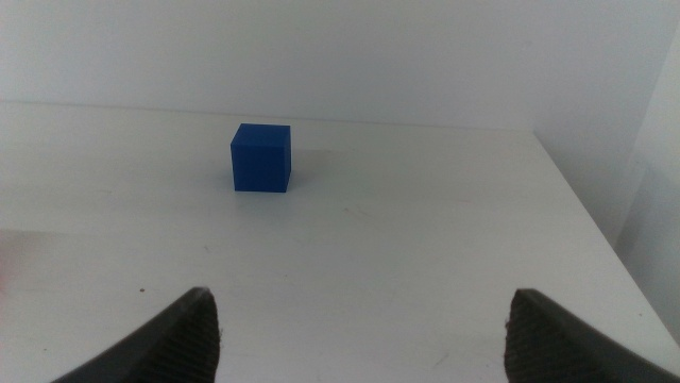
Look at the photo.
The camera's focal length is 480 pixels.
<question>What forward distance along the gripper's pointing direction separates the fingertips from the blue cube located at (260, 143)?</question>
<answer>About 33.7 centimeters.</answer>
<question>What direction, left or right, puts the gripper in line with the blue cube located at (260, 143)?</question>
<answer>Left.</answer>
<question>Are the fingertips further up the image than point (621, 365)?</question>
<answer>Yes.</answer>
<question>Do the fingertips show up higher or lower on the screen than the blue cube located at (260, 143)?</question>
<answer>Lower.</answer>
